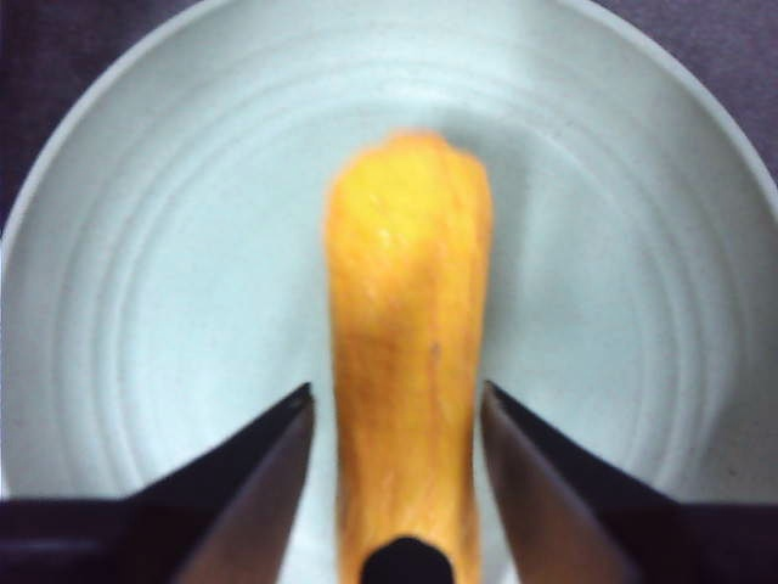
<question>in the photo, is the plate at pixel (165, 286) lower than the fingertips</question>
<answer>No.</answer>
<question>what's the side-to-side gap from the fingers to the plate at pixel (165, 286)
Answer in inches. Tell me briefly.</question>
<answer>Probably 2.6 in to the left.</answer>
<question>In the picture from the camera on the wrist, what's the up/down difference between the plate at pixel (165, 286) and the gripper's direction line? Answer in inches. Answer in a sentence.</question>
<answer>Shift 0.6 in up to line up.</answer>
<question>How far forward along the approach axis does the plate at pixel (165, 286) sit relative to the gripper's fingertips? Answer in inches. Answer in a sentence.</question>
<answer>I'd say 1.3 in.</answer>
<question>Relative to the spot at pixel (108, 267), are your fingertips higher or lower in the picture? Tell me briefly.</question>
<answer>In the picture, the fingertips appear lower than the spot at pixel (108, 267).</answer>
